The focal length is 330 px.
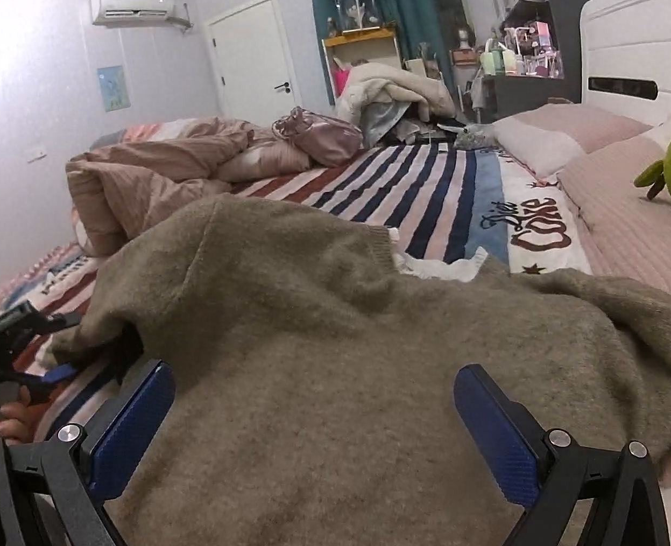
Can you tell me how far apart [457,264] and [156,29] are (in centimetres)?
344.6

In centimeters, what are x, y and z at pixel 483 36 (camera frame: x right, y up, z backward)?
(130.1, 198.9, -208.1)

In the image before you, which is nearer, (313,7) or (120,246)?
(120,246)

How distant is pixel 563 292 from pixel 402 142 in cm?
170.3

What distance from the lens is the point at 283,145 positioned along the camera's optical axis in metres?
1.064

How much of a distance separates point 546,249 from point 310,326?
35.3 centimetres

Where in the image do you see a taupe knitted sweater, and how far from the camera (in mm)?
[347,389], 255 mm

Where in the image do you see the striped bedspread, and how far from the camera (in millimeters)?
(428, 184), 761 millimeters

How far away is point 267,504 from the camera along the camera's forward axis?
0.553 ft

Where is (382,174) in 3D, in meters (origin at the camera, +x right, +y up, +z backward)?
(0.137, 0.282, -0.919)

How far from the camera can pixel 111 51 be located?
1.817 meters

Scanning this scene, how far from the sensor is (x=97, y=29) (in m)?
1.613

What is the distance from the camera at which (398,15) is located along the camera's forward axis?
211.7 cm

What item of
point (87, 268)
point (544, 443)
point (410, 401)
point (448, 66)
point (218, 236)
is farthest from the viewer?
point (448, 66)

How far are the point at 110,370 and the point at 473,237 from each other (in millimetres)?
546

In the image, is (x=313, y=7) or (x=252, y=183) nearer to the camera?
(x=252, y=183)

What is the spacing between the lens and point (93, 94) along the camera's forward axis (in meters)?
1.789

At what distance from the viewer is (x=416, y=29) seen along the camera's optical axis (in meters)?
2.150

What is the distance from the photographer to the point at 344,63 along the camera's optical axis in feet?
8.087
